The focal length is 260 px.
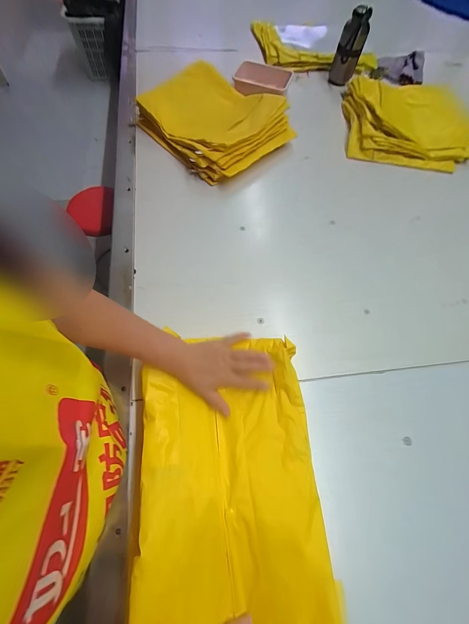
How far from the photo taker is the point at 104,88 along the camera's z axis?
197.2 cm

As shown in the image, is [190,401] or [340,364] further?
[340,364]

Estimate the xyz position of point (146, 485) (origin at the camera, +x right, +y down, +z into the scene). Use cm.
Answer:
(-11.4, 22.4, 32.2)

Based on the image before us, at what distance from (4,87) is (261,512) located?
9.515 feet

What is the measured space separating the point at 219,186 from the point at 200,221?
0.11 meters

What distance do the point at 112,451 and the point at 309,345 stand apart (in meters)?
0.38

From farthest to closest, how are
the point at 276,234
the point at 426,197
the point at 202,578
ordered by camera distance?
the point at 426,197 → the point at 276,234 → the point at 202,578

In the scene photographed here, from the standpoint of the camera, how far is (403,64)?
102.7 centimetres

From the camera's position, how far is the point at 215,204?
642mm

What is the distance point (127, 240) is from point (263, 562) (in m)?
0.60

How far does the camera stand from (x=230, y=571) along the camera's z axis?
1.068ft

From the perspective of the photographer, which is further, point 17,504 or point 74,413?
point 74,413

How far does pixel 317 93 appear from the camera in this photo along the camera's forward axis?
95.0 centimetres

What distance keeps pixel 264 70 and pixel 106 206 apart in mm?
731

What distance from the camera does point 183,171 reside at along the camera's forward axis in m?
0.70

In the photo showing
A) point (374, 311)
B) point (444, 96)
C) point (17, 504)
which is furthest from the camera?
point (444, 96)

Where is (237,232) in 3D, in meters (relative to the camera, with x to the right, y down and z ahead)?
(0.004, -0.185, 0.632)

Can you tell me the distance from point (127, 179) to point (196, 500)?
0.70 meters

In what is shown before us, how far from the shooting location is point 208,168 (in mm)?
656

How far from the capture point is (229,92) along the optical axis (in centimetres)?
77.8

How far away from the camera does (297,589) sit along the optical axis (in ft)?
1.02

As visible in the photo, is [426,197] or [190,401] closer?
[190,401]

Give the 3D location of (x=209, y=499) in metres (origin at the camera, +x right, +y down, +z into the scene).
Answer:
(-0.036, 0.253, 0.340)
